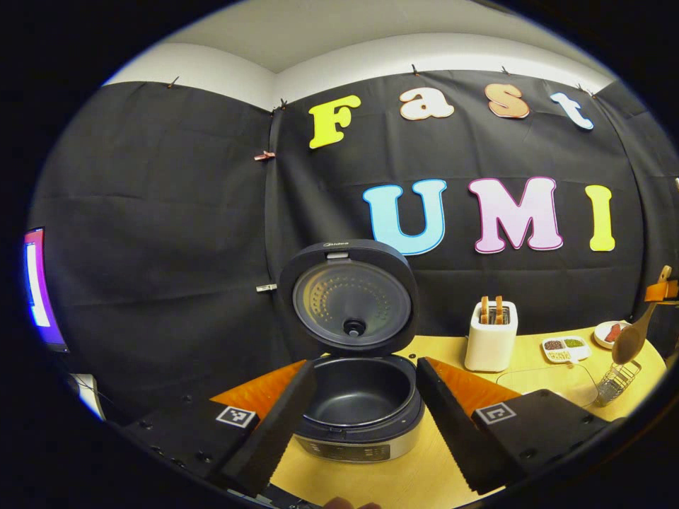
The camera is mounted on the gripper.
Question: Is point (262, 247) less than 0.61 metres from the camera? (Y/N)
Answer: N.

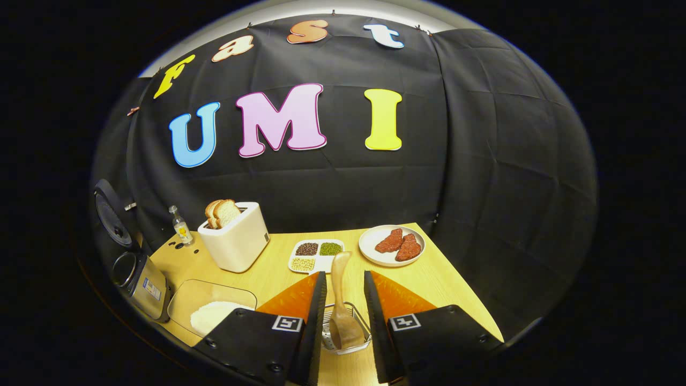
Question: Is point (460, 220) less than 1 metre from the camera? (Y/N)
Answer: Y.

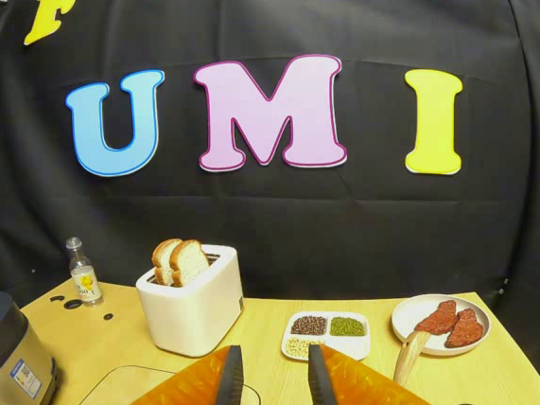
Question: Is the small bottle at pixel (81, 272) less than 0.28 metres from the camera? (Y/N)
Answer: N.

